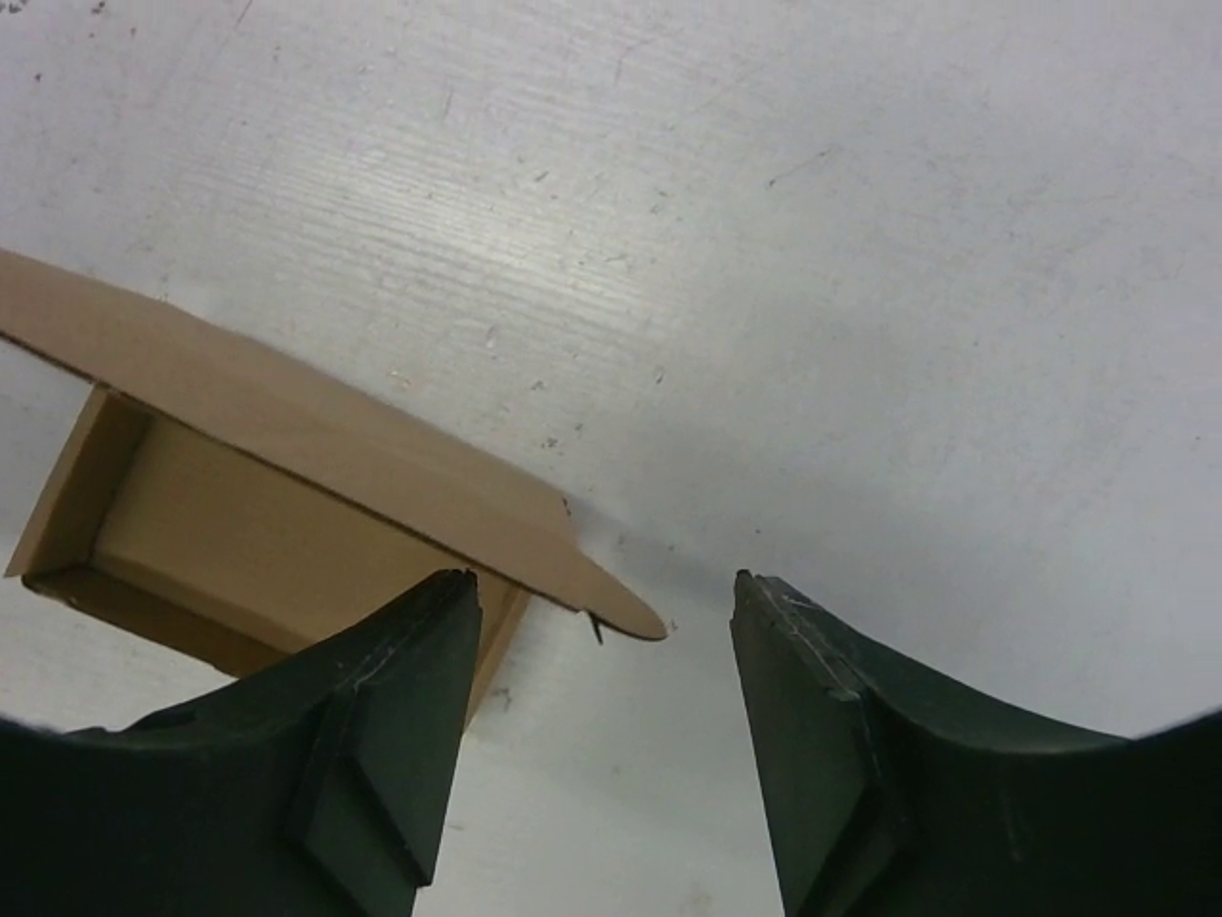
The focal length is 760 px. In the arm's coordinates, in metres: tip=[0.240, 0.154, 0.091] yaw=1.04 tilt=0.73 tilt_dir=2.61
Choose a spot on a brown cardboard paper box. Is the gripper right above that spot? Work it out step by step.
Brown cardboard paper box: pixel (235, 505)
Spot straight below the gripper: (597, 473)
Gap right in the image ≈ -0.117 m
Gap up in the image ≈ -0.011 m
Image right, in the arm's axes = (cos(yaw), sin(yaw)) = (cos(1.04), sin(1.04)) = (0.506, 0.862)
Image up, in the arm's axes = (-sin(yaw), cos(yaw)) = (-0.862, 0.506)
Move = gap right × image right + gap up × image up = -0.117 × (0.506, 0.862) + (-0.011) × (-0.862, 0.506) = (-0.050, -0.106) m
Goal = tip + move = (0.240, 0.154) + (-0.050, -0.106) = (0.190, 0.048) m
Length of the move = √((-0.050)² + (-0.106)²) = 0.117 m
Lined up (within 0.02 m)? 0.117 ≥ 0.02, so no
